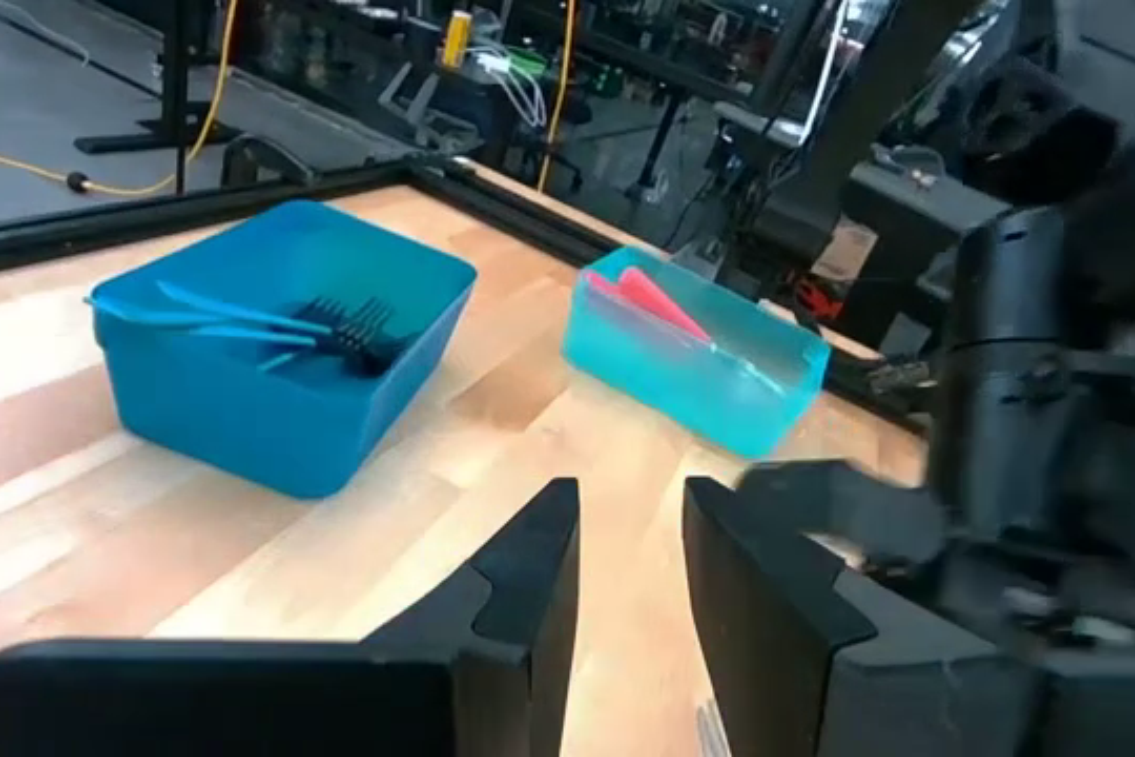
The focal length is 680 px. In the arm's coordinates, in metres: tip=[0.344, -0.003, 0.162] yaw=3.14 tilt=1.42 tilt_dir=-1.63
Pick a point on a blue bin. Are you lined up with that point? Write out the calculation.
Blue bin: pixel (286, 335)
Going straight down, the gripper lands: below the image
Offset right in the image ≈ -0.119 m
Offset up in the image ≈ 0.244 m
Image right, in the arm's axes = (cos(yaw), sin(yaw)) = (cos(3.14), sin(3.14)) = (-1.000, 0.002)
Image up, in the arm's axes = (-sin(yaw), cos(yaw)) = (-0.002, -1.000)
Move = offset right × image right + offset up × image up = -0.119 × (-1.000, 0.002) + 0.244 × (-0.002, -1.000) = (0.119, -0.244) m
New position = tip + move = (0.344, -0.003) + (0.119, -0.244) = (0.463, -0.247) m
Distance to move = √(0.119² + (-0.244)²) = 0.271 m
Lined up (within 0.02 m)? 0.271 ≥ 0.02, so no
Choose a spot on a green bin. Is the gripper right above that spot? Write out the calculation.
Green bin: pixel (696, 345)
Going straight down, the gripper lands: below the image
Offset right in the image ≈ 0.120 m
Offset up in the image ≈ 0.332 m
Image right, in the arm's axes = (cos(yaw), sin(yaw)) = (cos(3.14), sin(3.14)) = (-1.000, 0.002)
Image up, in the arm's axes = (-sin(yaw), cos(yaw)) = (-0.002, -1.000)
Move = offset right × image right + offset up × image up = 0.120 × (-1.000, 0.002) + 0.332 × (-0.002, -1.000) = (-0.121, -0.332) m
New position = tip + move = (0.344, -0.003) + (-0.121, -0.332) = (0.223, -0.335) m
Distance to move = √((-0.121)² + (-0.332)²) = 0.353 m
Lined up (within 0.02 m)? 0.353 ≥ 0.02, so no
